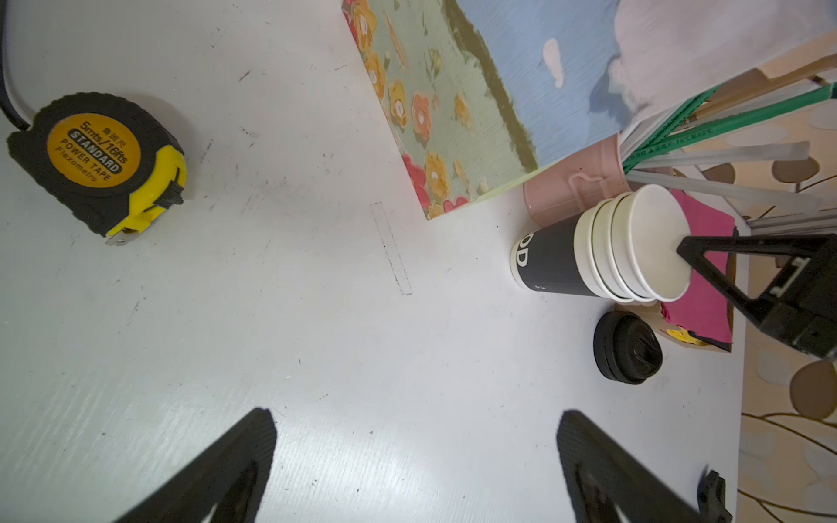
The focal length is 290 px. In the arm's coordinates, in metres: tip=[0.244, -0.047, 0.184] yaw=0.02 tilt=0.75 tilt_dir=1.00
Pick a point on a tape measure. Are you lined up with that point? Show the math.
Tape measure: at (97, 151)
Spot straight below the gripper: (320, 352)
Offset right in the picture ≈ -0.138 m
Offset up in the picture ≈ 0.124 m
Picture right, in the arm's axes = (cos(yaw), sin(yaw)) = (cos(0.02), sin(0.02)) = (1.000, 0.020)
Picture up, in the arm's axes = (-sin(yaw), cos(yaw)) = (-0.020, 1.000)
Move = offset right · picture right + offset up · picture up = -0.138 · (1.000, 0.020) + 0.124 · (-0.020, 1.000) = (-0.140, 0.121) m
Target = tip + move = (0.244, -0.047) + (-0.140, 0.121) = (0.104, 0.074) m
Length of the move = √((-0.140)² + 0.121²) = 0.185 m
Lined up (within 0.02 m)? 0.185 ≥ 0.02, so no
